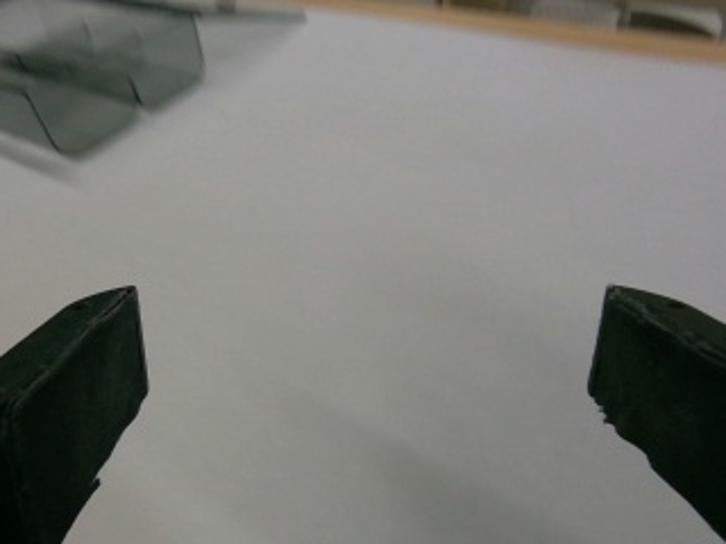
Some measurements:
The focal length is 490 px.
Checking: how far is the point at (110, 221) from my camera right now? 9.1 in
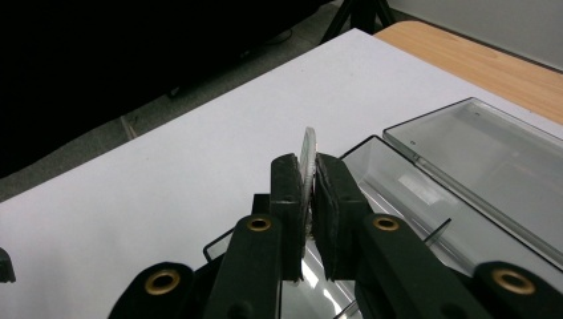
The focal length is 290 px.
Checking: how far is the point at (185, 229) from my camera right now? 8.2 in
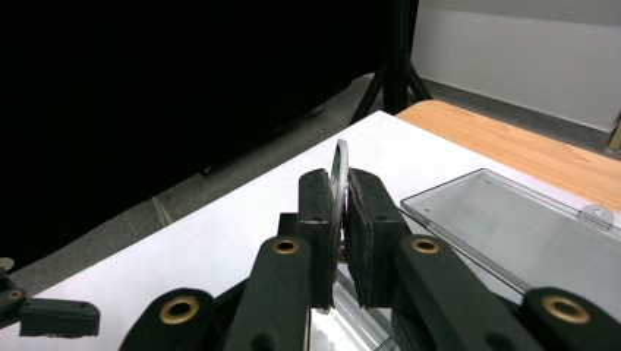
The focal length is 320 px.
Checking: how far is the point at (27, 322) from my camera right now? 7.2 in
